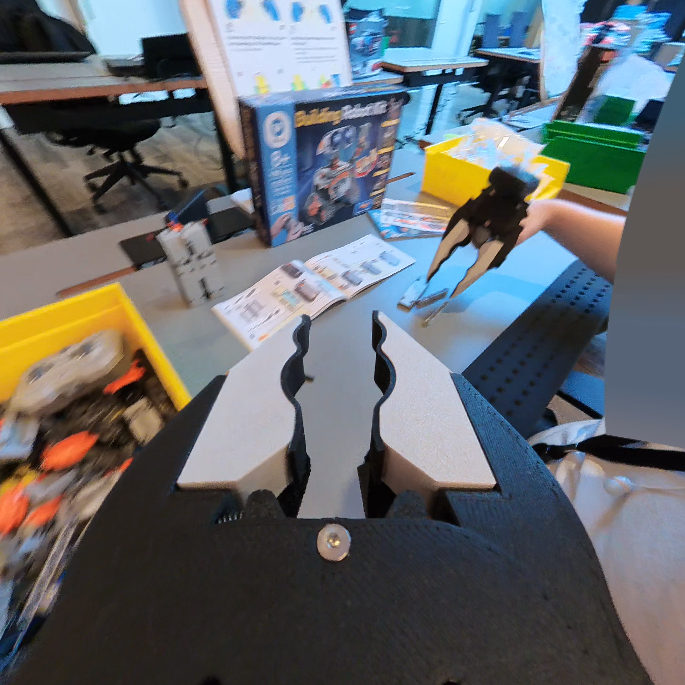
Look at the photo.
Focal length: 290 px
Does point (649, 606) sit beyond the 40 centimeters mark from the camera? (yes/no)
No.
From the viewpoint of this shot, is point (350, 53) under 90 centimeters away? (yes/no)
No.
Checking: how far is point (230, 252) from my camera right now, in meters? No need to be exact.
0.56 meters.
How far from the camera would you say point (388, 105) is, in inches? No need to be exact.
21 inches.
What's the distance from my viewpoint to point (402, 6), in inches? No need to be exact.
173 inches.
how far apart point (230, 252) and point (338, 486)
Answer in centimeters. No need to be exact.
47 centimeters.
